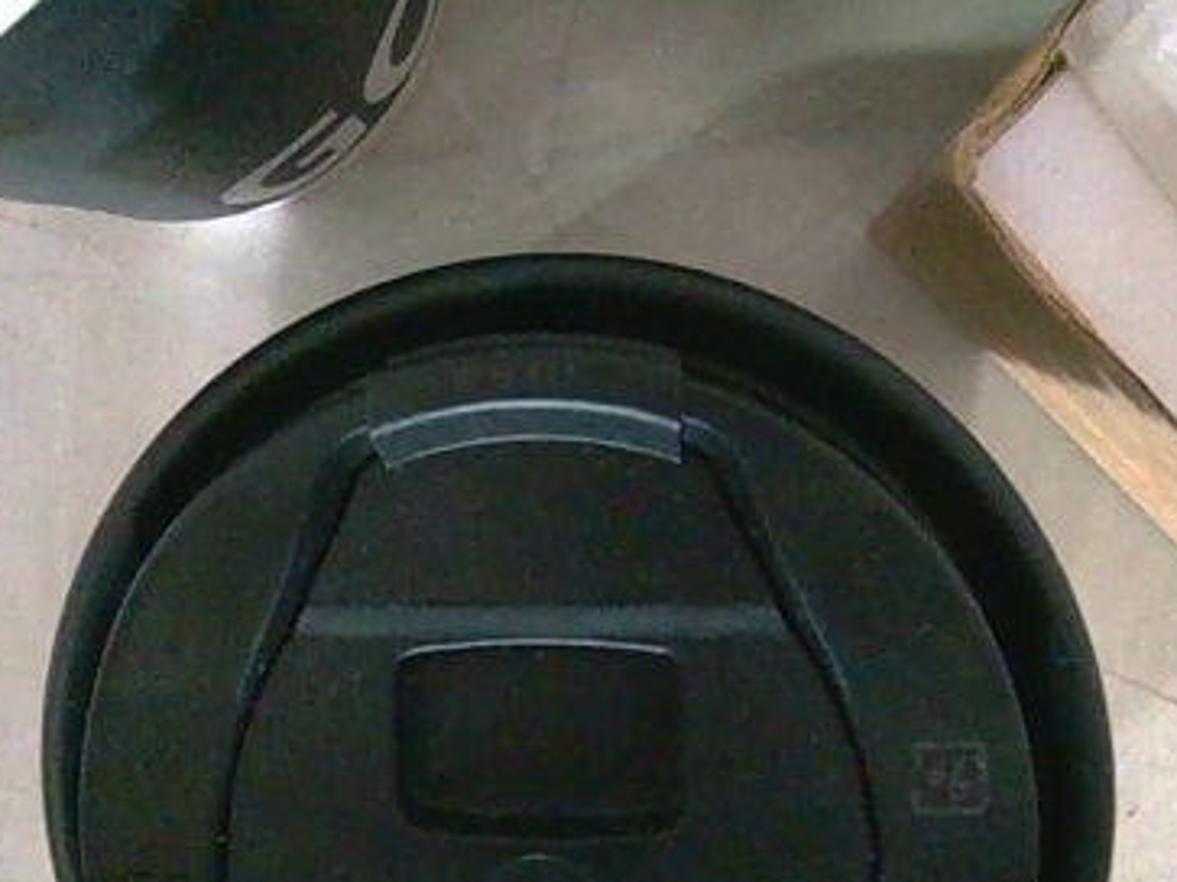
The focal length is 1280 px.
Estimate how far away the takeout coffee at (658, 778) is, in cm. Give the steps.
Actual size ≈ 8.2 cm
Edge pixels: (47, 778), (1107, 778)
Size in pixels = 1107 - 47 = 1060 px
Depth = focal length × actual size / size in pixels = 1280 × 8.2 / 1060 = 9.9 cm
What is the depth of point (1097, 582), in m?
0.161
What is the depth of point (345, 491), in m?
0.090
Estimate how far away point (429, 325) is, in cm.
9.8
